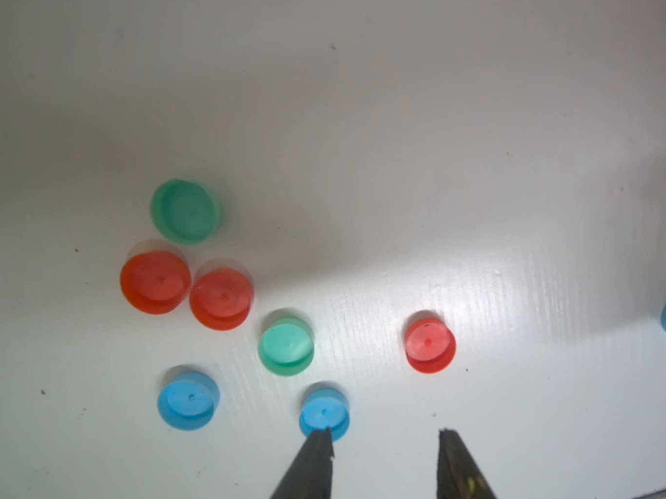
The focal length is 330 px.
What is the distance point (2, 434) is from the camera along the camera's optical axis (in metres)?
0.185

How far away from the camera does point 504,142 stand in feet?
0.473

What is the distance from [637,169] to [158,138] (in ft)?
0.732

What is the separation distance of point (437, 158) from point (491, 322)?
3.35 inches

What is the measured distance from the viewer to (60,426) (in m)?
0.183

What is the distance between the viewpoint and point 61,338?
17.4cm

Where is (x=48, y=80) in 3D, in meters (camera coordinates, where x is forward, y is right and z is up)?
(0.151, -0.109, 0.062)

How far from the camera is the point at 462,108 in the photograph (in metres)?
0.142

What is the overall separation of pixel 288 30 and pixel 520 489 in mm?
263

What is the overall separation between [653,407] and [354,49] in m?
0.252

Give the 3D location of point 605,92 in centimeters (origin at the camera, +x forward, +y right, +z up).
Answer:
(13.7, 12.7, 6.9)

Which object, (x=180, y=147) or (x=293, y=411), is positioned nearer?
(x=180, y=147)

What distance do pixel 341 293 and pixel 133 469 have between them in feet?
0.464

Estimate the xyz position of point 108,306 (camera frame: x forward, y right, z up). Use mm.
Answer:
(169, -101, -25)

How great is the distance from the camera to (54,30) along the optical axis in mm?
147

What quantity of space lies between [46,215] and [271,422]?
0.441 ft

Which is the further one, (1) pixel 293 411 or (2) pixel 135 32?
(1) pixel 293 411

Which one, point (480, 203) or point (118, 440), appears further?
point (118, 440)

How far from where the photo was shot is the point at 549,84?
138mm

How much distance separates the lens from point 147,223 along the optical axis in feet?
0.526

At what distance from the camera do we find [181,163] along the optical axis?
0.154 meters
